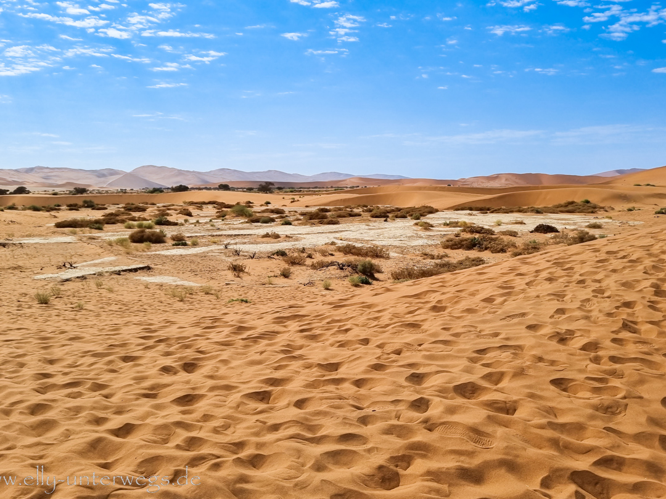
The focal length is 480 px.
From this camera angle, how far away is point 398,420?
3.95 meters

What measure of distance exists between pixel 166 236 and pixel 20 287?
1192 cm

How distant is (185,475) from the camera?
3.23m

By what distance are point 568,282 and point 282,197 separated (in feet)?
189

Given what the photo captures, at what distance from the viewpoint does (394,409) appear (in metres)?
4.14

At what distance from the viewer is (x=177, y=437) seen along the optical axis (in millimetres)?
3818

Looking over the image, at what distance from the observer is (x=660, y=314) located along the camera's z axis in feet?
18.6

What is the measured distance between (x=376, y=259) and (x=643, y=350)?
1076 centimetres

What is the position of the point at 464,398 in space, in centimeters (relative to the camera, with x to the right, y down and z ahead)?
(117, 133, 424)

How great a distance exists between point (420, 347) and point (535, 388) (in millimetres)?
1606

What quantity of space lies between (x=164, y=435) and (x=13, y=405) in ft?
5.90

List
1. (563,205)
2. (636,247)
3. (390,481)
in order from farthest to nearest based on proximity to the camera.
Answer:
(563,205) > (636,247) > (390,481)

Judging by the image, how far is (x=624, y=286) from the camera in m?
6.79

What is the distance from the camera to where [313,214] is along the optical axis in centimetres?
3231

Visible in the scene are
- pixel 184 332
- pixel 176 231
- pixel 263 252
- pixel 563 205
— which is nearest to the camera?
pixel 184 332

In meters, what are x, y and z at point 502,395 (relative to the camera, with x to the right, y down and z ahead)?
(1.50, 1.30, 4.21)

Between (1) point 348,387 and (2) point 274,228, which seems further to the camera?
(2) point 274,228

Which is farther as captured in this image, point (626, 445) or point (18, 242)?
point (18, 242)

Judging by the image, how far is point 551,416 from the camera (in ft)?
12.6

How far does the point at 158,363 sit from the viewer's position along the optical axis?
5.85m

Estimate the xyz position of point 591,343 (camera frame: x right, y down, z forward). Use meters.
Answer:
(2.80, 1.02, 5.14)

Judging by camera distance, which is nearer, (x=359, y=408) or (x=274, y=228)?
(x=359, y=408)

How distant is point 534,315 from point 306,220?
24.6 m
